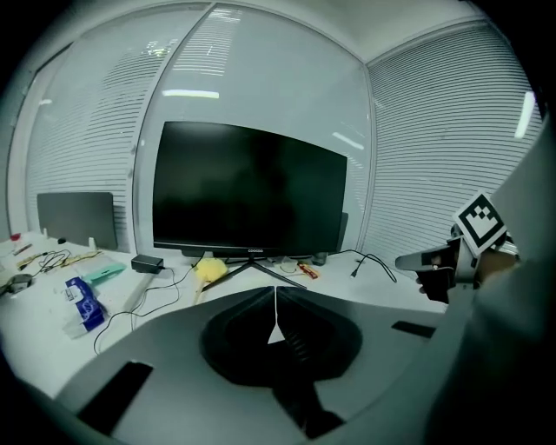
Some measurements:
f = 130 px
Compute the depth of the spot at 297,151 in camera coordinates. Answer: Close to 0.365 m.
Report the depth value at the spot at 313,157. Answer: 0.383 m from the camera.
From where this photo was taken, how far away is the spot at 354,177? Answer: The camera is 0.697 m from the spot at 354,177.
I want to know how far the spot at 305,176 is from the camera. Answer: 0.385 m or so.
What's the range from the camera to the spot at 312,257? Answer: Somewhere near 0.591 m.
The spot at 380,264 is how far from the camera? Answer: That's 0.612 m.
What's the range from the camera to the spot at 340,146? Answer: 0.620 m from the camera.
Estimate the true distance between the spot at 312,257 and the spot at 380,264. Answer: Roughly 0.431 m in a straight line.
